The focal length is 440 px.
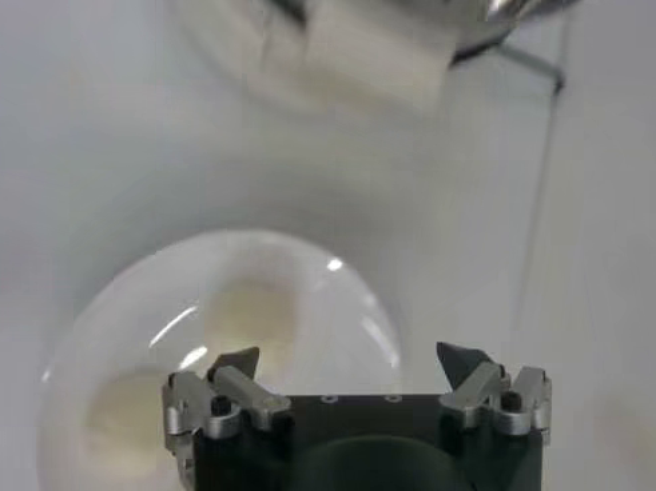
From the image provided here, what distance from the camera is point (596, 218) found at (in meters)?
0.562

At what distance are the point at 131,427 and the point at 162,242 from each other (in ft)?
0.503

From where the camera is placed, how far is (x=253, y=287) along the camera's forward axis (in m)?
0.387

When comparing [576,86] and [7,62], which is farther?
[576,86]

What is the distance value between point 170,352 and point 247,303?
0.076m

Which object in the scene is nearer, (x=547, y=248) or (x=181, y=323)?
(x=181, y=323)

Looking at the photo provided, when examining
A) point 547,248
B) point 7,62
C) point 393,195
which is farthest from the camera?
point 547,248

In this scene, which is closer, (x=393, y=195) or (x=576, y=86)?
(x=393, y=195)

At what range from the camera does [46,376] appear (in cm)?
31.9

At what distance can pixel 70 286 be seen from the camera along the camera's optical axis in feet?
1.116

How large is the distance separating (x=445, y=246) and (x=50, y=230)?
369mm

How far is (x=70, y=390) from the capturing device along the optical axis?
0.330 meters

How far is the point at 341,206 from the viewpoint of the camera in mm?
428

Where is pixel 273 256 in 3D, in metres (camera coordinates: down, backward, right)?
(0.010, -0.383, -0.047)

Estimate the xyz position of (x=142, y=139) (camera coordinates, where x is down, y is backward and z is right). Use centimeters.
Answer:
(-8.6, -35.8, -15.1)

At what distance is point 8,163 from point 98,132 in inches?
2.59

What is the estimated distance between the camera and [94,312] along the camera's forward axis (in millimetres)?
328

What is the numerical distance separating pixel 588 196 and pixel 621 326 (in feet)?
0.608

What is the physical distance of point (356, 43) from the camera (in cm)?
21.4

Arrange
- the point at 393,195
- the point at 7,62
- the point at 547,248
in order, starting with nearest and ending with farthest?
1. the point at 7,62
2. the point at 393,195
3. the point at 547,248

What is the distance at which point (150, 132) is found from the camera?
361mm

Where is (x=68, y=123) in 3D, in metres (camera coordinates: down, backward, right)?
(-0.094, -0.338, -0.199)

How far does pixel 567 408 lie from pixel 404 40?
522mm
